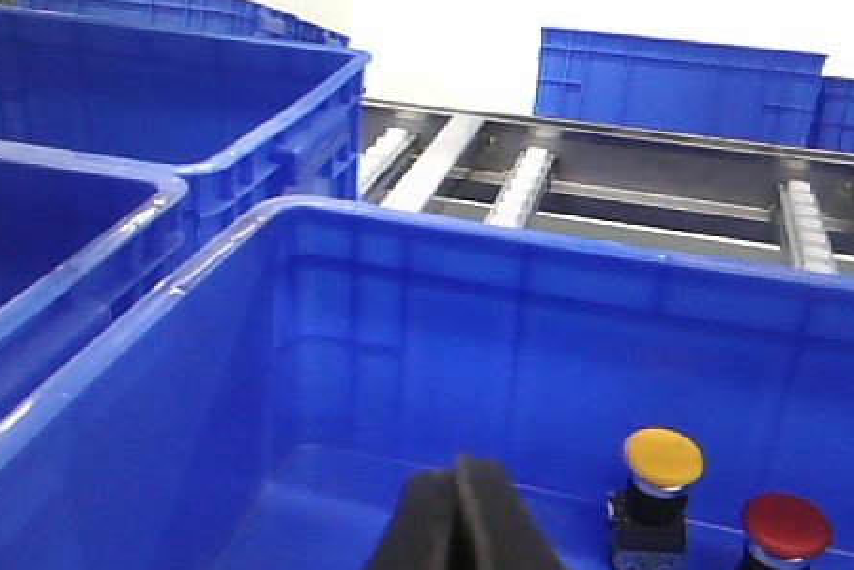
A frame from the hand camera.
- Find the true width of the yellow button at (662, 454). Reply in plain English.
- The yellow button at (662, 454) is approximately 34 mm in width.
- distance camera the red-capped button at (784, 525)
Reply in plain English.
- The red-capped button at (784, 525) sits 393 mm from the camera.
- Tell me the distance from the viewpoint to the yellow button at (662, 454). Reply in plain English.
- The photo places the yellow button at (662, 454) at a depth of 428 mm.
